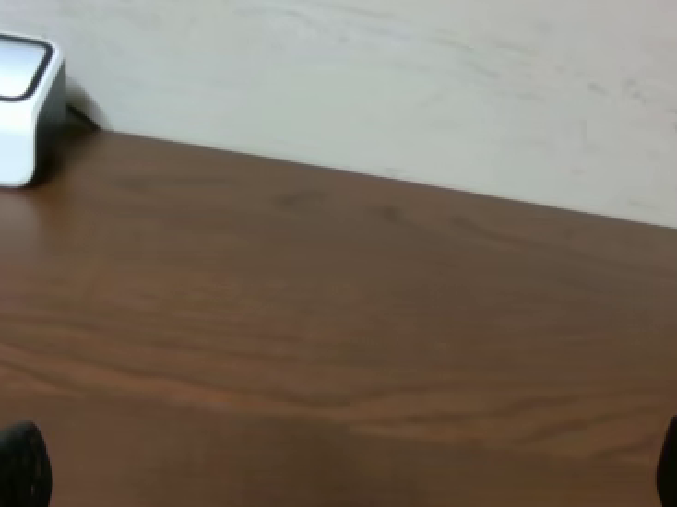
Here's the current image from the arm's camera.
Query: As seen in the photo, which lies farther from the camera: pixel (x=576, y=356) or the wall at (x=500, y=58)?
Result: The wall at (x=500, y=58).
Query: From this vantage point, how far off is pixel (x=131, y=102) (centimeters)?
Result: 53.4 cm.
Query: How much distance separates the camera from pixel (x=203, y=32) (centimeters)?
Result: 50.3 cm.
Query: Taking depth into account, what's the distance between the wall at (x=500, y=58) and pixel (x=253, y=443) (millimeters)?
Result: 383 mm.
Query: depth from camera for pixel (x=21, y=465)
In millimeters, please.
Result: 82 mm.
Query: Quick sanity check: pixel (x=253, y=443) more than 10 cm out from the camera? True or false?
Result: True.
